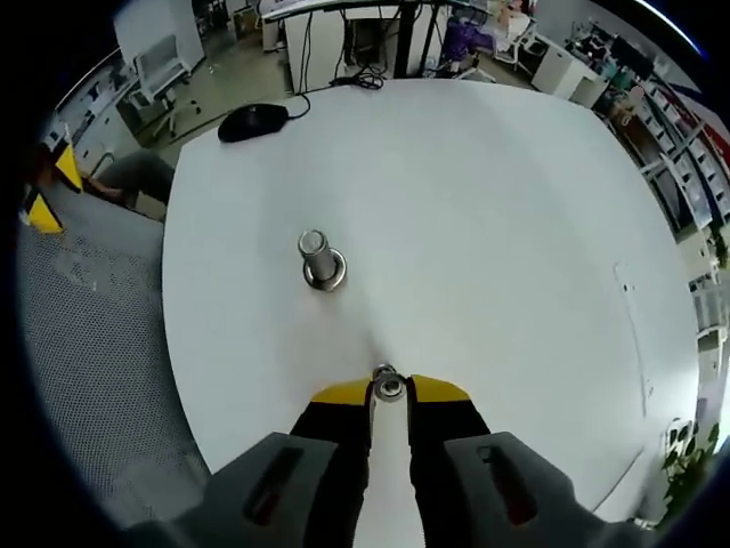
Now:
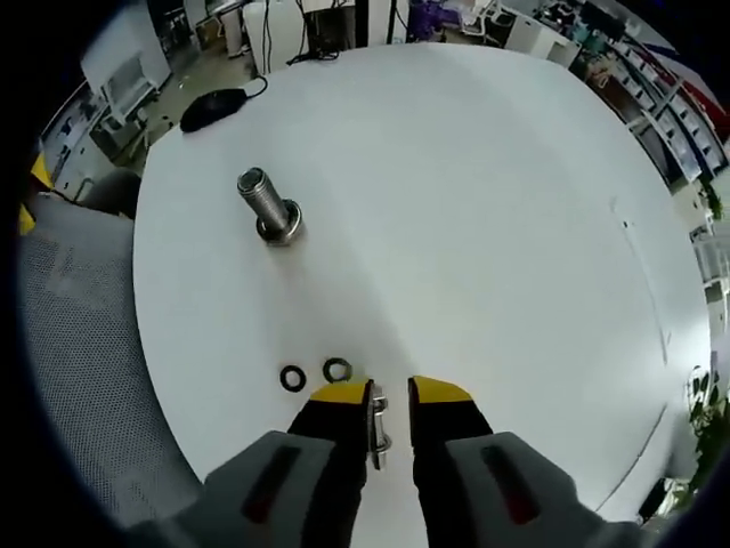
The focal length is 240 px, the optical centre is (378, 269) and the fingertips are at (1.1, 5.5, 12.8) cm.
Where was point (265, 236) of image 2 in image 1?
[310, 280]
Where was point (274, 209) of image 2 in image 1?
[326, 264]
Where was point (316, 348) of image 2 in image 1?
[340, 374]
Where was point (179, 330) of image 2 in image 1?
[209, 343]
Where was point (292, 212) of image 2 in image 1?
[338, 264]
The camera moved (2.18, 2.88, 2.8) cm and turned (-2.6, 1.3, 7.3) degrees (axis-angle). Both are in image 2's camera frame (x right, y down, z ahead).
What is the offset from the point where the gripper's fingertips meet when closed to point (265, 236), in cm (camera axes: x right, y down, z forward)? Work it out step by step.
Same point in image 1: (310, 280)
Lens distortion: small
Without the rotation = (310, 280) rotated by (2.6, -1.3, -7.3) degrees = (305, 278)
Shift in y = 278 - 236 = 42 px
Pixels from centre = 278 - 269 = 9 px
Depth = (focal length * move down - pixels from centre * move ahead) / shift = (240 * 2.88 - 9 * 2.8) / 42 = (691.2 - 25.2) / 42 = 666 / 42 = 15.9 cm
Right of the camera ≈ -8.2 cm
Down from the camera ≈ -2.3 cm
Offset = (right, down, depth) - fingertips = (-8.2, -2.3, 15.9) - (1.1, 5.5, 12.8) = (-9.3, -7.8, 3.1) cm
Between the fingers? no
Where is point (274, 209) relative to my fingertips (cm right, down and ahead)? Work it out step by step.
Same point in image 1: (326, 264)
Lens distortion: too large to triangulate
Depth by eye ≈ 13.7 cm
Right of the camera ≈ -6.5 cm
Down from the camera ≈ -3.7 cm
Offset = (right, down, depth) - fingertips = (-6.5, -3.7, 13.7) - (1.1, 5.5, 12.8) = (-7.6, -9.2, 0.9) cm
Between the fingers? no
